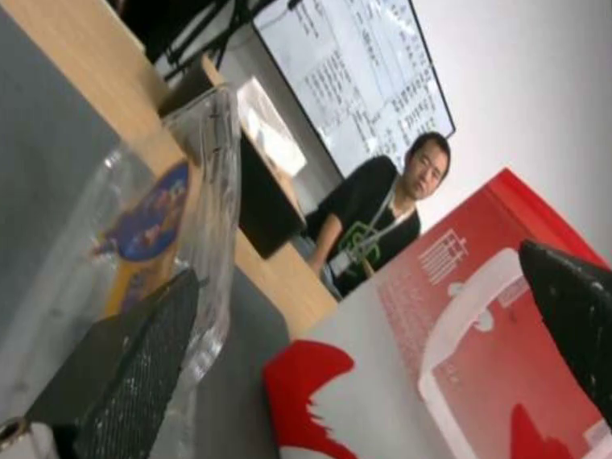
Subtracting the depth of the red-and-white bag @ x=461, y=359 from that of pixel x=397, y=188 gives 166.8 centimeters.
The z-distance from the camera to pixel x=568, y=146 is 307.6 centimeters.
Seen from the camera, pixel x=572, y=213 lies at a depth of 334.2 centimeters.
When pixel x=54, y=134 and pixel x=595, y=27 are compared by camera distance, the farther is pixel x=595, y=27.
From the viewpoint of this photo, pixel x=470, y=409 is 27.0 centimeters away.
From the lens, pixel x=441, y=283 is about 33.1 centimeters away.
